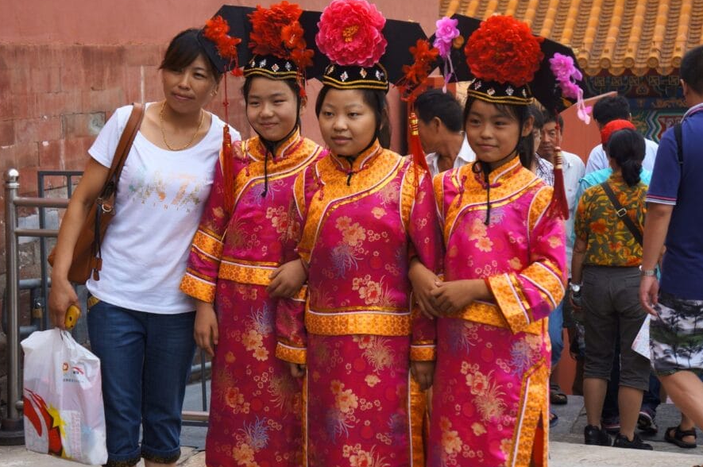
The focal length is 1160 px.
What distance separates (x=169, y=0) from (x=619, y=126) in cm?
297

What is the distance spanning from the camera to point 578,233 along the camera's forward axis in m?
6.32

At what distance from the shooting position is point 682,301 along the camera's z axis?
503 cm

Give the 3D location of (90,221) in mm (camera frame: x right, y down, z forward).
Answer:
(-884, -42, 3919)

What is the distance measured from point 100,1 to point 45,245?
1.65 meters

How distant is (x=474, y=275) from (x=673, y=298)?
6.09ft

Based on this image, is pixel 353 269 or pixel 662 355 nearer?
pixel 353 269

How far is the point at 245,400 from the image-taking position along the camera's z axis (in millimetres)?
3866

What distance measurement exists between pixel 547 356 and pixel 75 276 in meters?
1.59

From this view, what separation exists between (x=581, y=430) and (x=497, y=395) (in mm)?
3677

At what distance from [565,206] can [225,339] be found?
1213 mm

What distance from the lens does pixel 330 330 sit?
3.63m

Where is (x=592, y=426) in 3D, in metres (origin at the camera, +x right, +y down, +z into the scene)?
(1.33, 1.06, 6.45)

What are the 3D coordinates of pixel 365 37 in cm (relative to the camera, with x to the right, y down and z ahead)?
(4, -61, 360)

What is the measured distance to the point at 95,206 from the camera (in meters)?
3.90

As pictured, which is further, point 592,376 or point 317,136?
point 317,136

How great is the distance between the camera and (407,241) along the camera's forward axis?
362 cm

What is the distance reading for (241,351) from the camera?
3.86 meters

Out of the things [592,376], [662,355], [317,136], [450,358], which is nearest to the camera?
[450,358]

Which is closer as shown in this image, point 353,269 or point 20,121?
point 353,269

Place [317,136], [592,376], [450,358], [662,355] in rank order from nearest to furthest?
[450,358]
[662,355]
[592,376]
[317,136]

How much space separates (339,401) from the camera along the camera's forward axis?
3.62m

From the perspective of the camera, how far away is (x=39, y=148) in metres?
6.05
